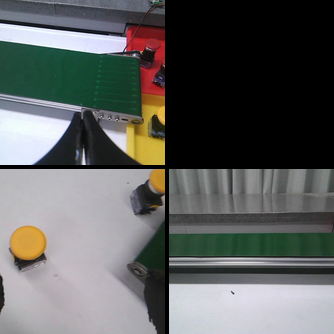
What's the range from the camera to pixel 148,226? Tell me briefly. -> 14.3 in, roughly.
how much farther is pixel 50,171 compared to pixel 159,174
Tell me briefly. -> Around 2.1 in, I think.
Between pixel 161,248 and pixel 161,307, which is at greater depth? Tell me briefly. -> Pixel 161,248 sits farther back.
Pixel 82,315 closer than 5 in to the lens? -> Nope.
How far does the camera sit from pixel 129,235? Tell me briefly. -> Roughly 13.8 in from the viewpoint.
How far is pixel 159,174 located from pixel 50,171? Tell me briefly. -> Close to 6.4 in.
